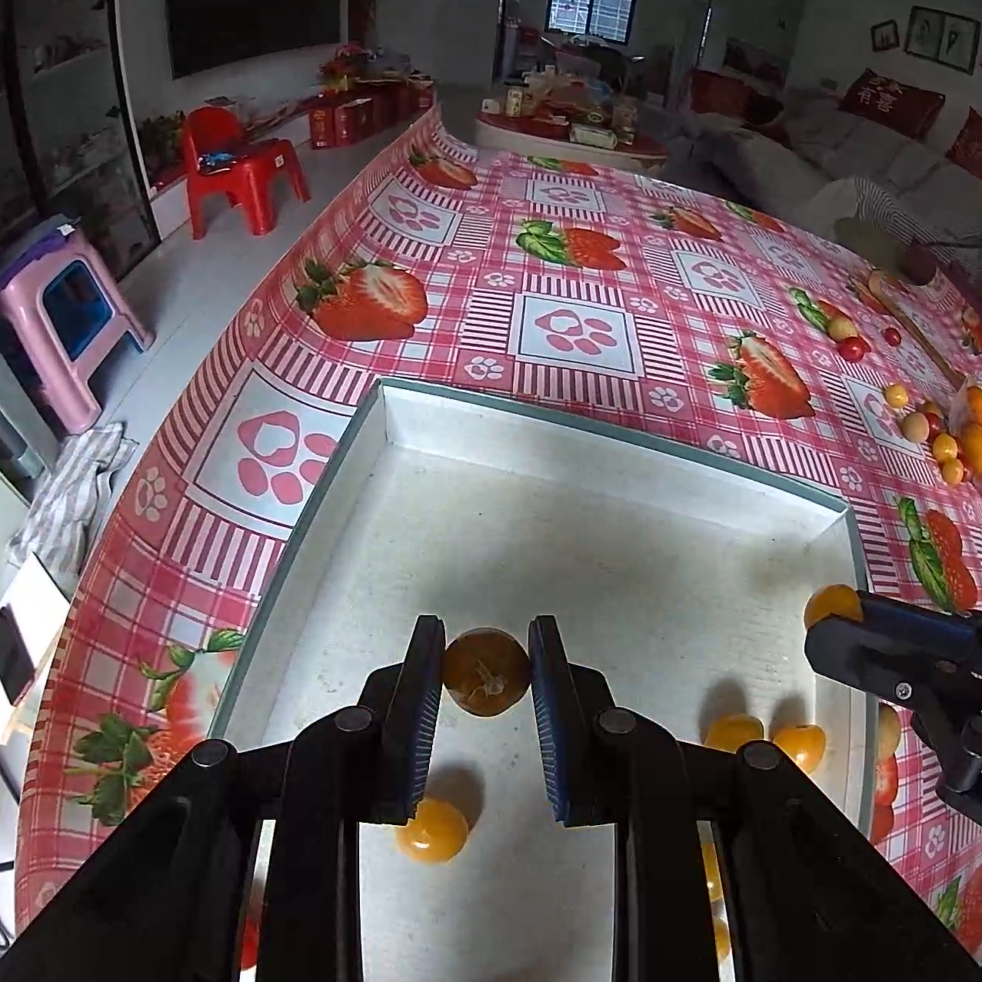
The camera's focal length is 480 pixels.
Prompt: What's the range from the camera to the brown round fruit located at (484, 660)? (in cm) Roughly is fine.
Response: 11 centimetres

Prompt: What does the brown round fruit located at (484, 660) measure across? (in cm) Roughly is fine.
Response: 2 centimetres

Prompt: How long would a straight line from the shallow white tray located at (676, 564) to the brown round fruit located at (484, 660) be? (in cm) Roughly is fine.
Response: 10 centimetres

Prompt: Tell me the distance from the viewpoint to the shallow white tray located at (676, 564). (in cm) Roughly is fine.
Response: 18 centimetres

